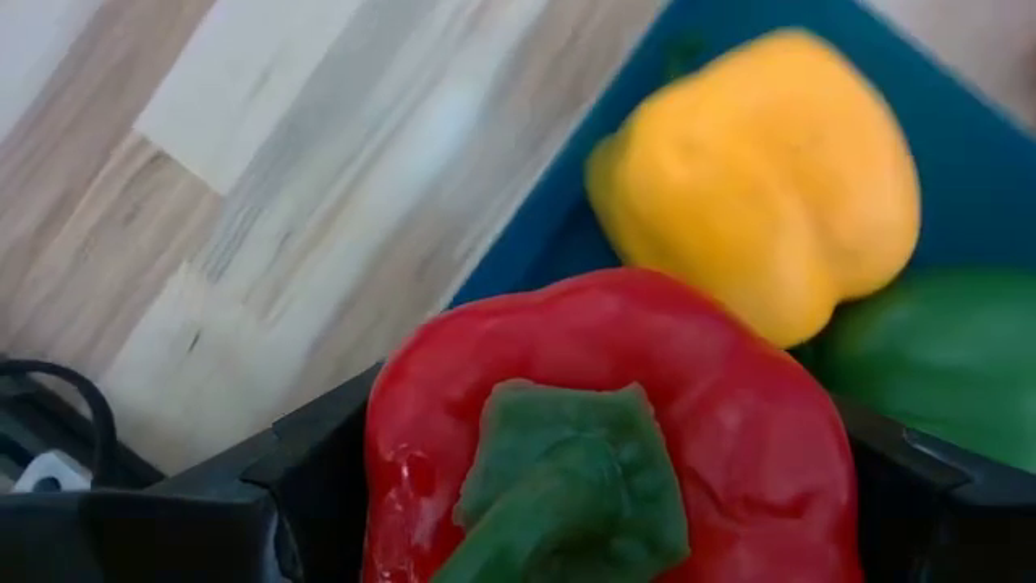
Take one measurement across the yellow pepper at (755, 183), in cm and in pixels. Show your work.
Real size ≈ 7.1 cm
Opposite edges: (680, 77), (840, 302)
Size in the image = √((840 - 680)² + (302 - 77)²) = 276 px
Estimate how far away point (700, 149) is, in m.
0.124
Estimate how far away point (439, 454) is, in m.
0.074
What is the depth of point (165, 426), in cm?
21.0
